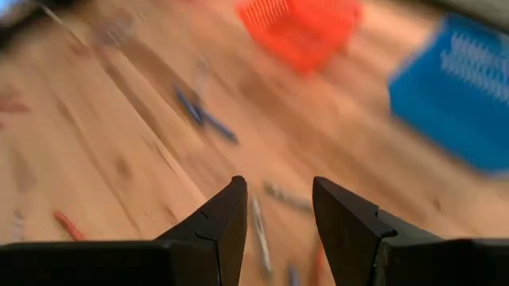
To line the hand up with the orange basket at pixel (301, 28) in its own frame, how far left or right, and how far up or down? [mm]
53 mm right and 82 mm up.
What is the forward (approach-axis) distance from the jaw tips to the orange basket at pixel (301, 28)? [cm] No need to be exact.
Approx. 34 cm.
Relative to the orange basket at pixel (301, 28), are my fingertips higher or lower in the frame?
Lower.
